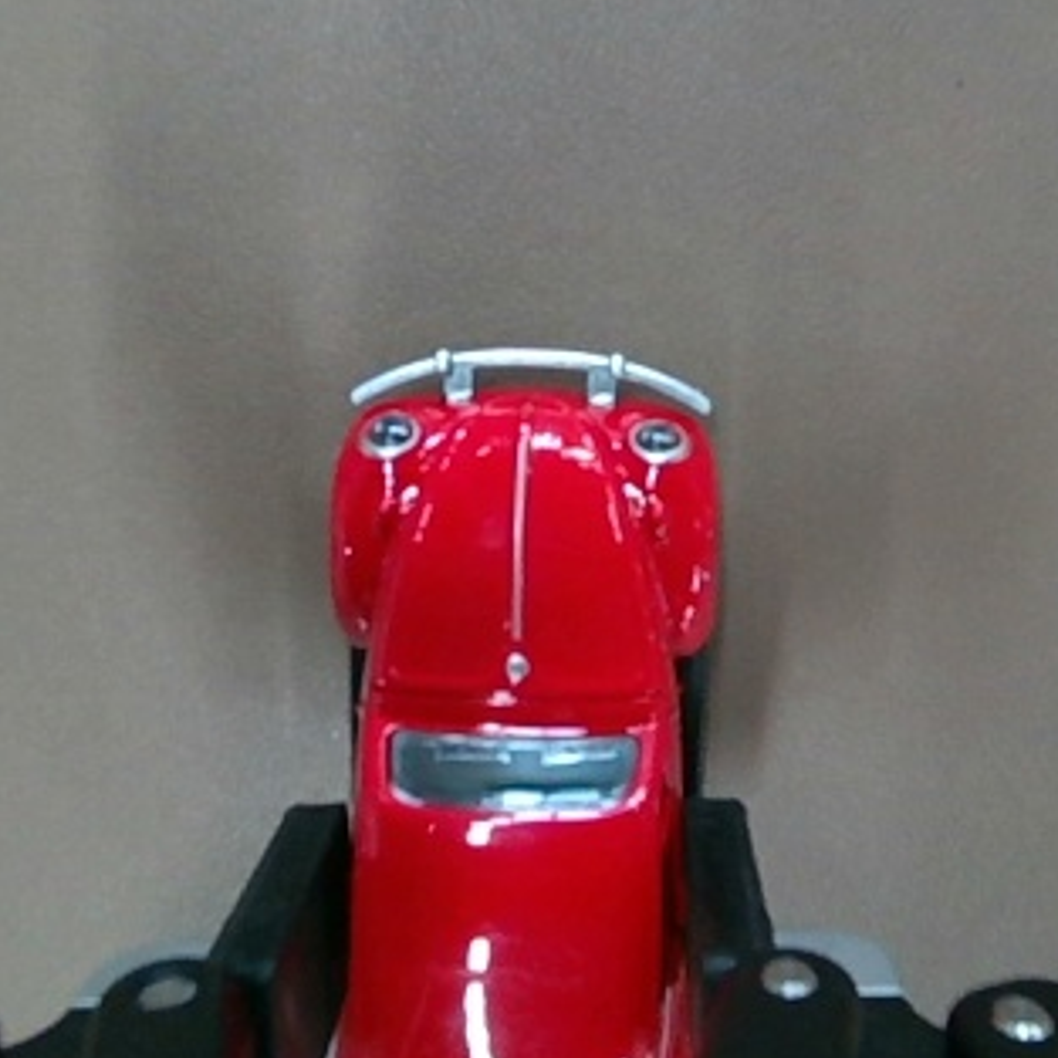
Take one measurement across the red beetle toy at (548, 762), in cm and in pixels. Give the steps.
Real size ~ 3.7 cm
Endpoints: (356, 762), (694, 762)
Size in pixels = 694 - 356 = 338 px
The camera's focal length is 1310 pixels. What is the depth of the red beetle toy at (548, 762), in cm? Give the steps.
Depth = focal length * real size / size in pixels = 1310 * 3.7 / 338 = 14.3 cm
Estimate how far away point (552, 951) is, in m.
0.135
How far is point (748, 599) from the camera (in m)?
0.167
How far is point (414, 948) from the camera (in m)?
0.136
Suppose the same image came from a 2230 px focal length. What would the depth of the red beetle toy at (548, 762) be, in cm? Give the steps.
Depth = focal length * real size / size in pixels = 2230 * 3.7 / 338 = 24.4 cm
